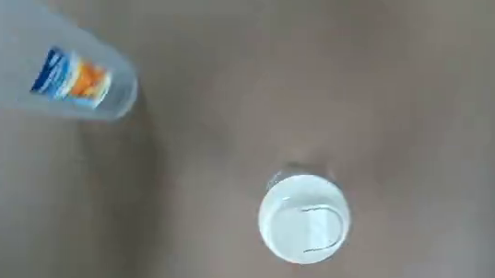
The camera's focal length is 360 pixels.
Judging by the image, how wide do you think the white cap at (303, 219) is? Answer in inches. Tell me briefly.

A grasp on the white cap at (303, 219) requires a jaw opening of about 2.2 in.

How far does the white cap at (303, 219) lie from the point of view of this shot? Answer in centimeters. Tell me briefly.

The distance between the lens and the white cap at (303, 219) is 20.2 cm.

